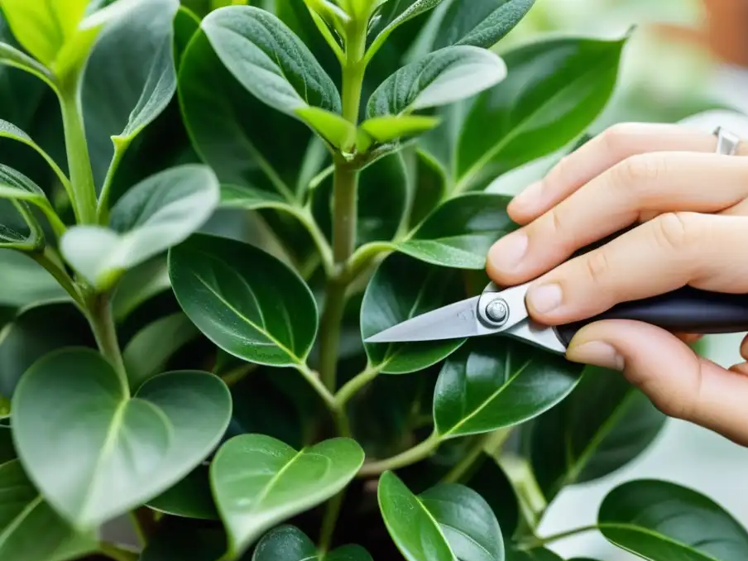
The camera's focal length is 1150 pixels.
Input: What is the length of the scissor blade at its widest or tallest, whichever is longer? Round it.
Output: approx. 4 cm
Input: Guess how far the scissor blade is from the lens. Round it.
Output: approx. 39 cm
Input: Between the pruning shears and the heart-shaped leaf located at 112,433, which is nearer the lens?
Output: the heart-shaped leaf
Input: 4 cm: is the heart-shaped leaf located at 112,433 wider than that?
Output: yes
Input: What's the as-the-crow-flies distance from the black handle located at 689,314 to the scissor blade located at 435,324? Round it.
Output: approx. 9 cm
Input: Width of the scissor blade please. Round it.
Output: approx. 1 cm
